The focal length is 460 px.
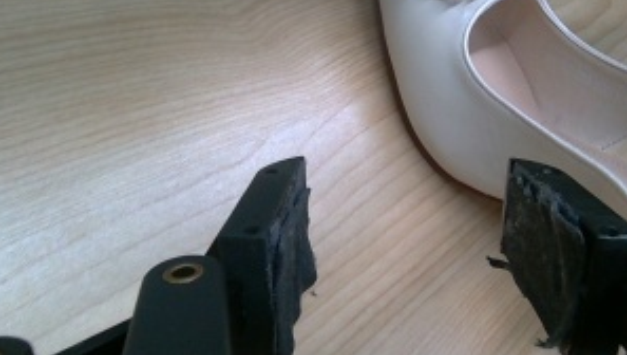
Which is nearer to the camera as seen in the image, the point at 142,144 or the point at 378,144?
the point at 142,144

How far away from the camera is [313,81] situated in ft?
0.586

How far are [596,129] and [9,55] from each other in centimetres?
21.2

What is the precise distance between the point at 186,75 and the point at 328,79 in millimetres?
53

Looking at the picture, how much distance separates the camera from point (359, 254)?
0.160 meters

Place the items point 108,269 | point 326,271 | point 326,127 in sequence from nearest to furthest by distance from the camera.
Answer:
point 108,269 < point 326,271 < point 326,127

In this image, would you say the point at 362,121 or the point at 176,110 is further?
the point at 362,121

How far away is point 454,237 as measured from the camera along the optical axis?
178 millimetres

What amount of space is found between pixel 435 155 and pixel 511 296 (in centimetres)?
6.6

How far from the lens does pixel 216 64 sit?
0.165 m

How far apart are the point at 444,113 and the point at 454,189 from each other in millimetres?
36

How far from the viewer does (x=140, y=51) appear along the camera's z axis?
15.6 centimetres

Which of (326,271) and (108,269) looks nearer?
(108,269)

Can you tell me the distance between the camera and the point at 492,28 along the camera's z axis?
0.684 feet

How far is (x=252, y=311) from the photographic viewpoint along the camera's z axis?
0.250 ft

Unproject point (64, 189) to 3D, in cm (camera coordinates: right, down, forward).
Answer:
(-6.8, 0.3, 13.3)

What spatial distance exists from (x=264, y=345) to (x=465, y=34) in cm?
13.2

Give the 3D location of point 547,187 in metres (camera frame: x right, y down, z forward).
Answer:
(0.044, 0.002, 0.082)

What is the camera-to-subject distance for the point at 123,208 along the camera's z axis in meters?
0.137

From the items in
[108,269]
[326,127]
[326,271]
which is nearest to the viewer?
[108,269]

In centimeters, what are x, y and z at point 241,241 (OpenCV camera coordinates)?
(-1.1, 1.0, 7.3)

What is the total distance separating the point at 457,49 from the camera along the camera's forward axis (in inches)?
6.40
